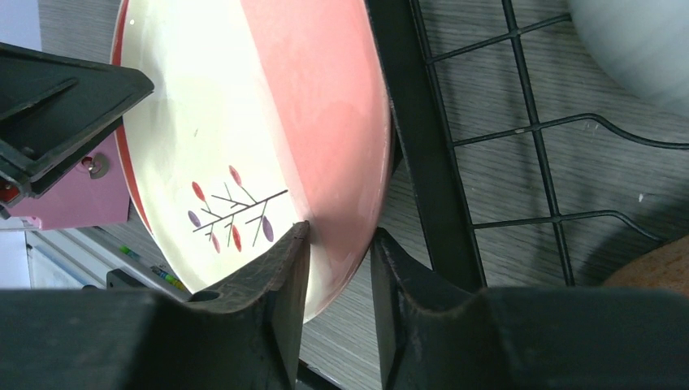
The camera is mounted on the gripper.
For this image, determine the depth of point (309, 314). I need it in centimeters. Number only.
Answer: 15.7
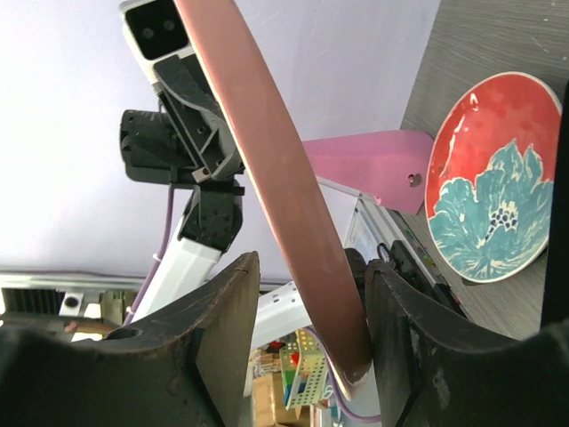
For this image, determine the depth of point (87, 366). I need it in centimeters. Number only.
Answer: 4.6
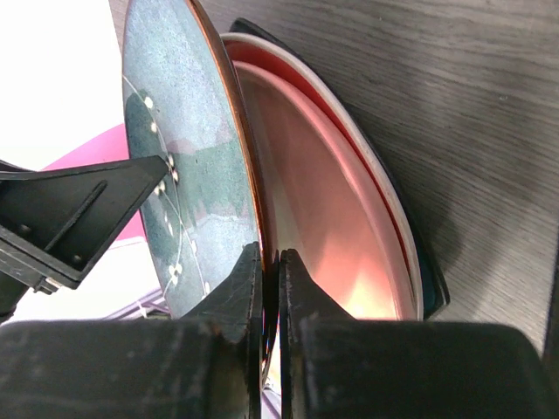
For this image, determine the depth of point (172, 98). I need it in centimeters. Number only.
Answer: 19.5
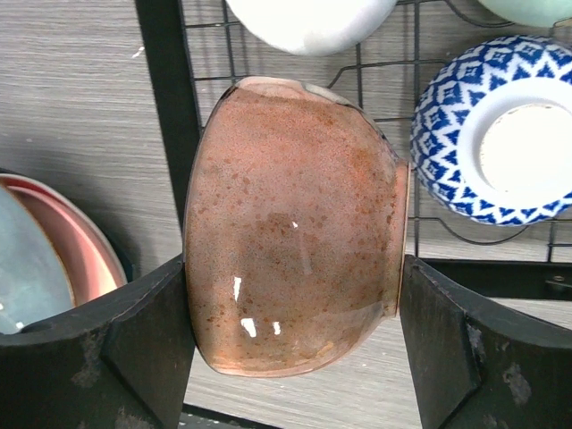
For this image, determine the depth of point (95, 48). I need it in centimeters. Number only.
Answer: 33.3
